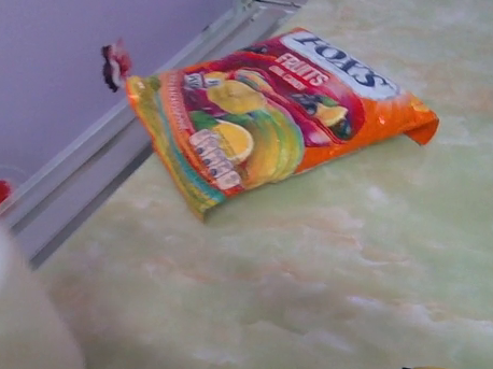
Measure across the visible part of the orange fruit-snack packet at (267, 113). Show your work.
Real span ≈ 14.0 cm
Opposite edges: (156, 150), (381, 76)
Span in pixels = √((381 − 156)² + (150 − 76)²) = 237 px
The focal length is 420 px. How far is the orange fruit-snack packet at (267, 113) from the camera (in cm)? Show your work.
Distance = focal length × real span / span in pixels = 420 × 14.0 / 237 = 24.8 cm
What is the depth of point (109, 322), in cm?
19.2
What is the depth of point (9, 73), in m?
0.284
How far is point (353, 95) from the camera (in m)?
0.237
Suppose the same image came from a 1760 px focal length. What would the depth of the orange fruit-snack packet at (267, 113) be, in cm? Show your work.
Distance = focal length × real span / span in pixels = 1760 × 14.0 / 237 = 104.0 cm
